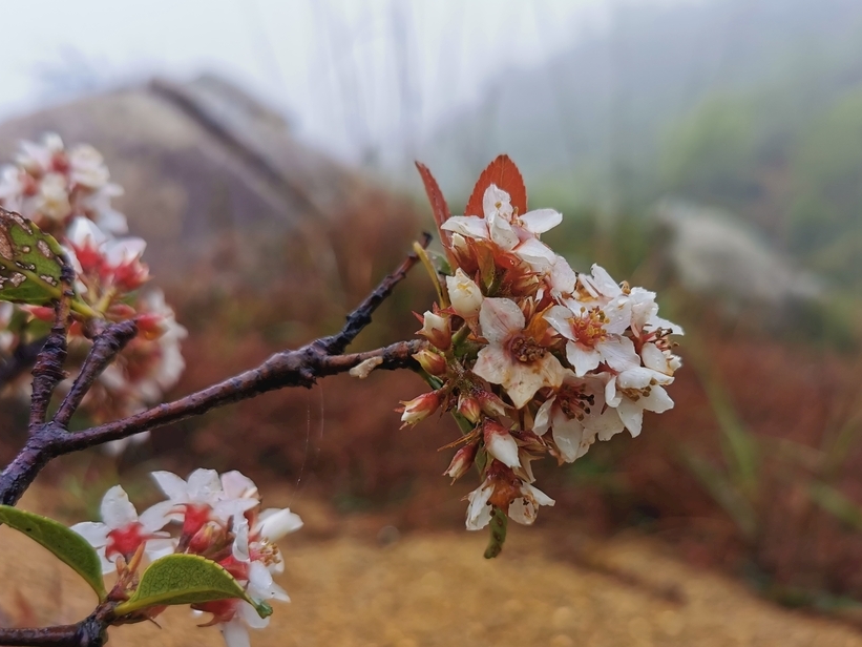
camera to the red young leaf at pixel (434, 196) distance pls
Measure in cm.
13.6 cm

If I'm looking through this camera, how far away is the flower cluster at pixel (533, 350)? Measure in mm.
119 mm

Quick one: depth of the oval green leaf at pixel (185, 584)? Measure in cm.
11.7 cm

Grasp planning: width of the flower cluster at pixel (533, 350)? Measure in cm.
3.4 cm

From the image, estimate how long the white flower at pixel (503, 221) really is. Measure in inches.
0.6 in

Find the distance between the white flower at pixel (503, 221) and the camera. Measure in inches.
4.8 in

